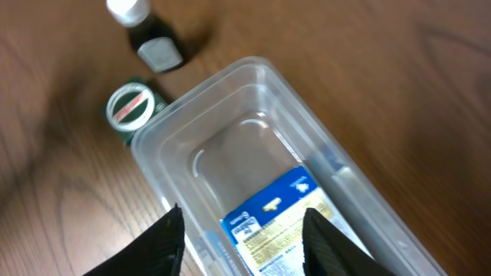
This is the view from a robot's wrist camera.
The left-right offset of the dark bottle located at 157,47 with respect to the end effector is 9.3 cm to the left.
The lateral offset of the container located at 239,130 from the gripper fingertips is 0.5 cm to the left.
Only counting the approach direction, the dark bottle located at 157,47 is forward of the fingertip plane by 20.9 cm.
